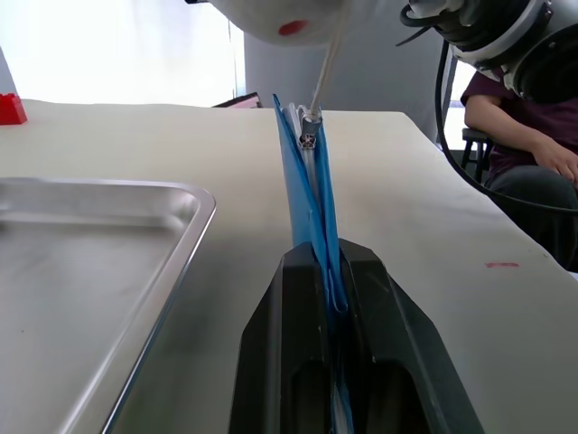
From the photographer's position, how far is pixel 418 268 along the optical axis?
0.737ft

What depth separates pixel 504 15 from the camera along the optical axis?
0.231 m

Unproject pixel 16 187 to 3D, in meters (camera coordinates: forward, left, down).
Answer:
(0.268, 0.210, -0.021)

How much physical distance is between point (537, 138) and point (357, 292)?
1.048 m

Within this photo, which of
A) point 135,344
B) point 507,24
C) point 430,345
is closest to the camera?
point 430,345

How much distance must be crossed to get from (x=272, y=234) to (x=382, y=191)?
0.420ft

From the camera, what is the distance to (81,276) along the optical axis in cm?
21.9

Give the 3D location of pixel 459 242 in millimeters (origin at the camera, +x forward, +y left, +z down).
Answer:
(250, -119, 19)

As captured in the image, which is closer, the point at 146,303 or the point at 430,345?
the point at 430,345

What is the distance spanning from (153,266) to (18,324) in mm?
75

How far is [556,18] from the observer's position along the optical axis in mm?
233

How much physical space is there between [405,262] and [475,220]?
0.090m

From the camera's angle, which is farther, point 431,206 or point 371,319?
point 431,206

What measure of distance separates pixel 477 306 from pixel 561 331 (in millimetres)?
38

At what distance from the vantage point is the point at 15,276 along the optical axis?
8.66 inches

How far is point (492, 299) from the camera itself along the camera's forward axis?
19.7 cm

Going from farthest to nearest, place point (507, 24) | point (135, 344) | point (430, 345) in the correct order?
point (507, 24) → point (135, 344) → point (430, 345)

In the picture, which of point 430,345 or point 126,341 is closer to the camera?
point 430,345

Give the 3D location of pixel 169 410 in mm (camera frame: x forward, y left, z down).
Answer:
(137, 47, 76)

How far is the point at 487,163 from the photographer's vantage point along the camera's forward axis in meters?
1.035

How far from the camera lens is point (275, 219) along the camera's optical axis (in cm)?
28.0

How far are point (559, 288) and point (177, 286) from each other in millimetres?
214

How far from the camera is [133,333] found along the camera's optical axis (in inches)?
5.78
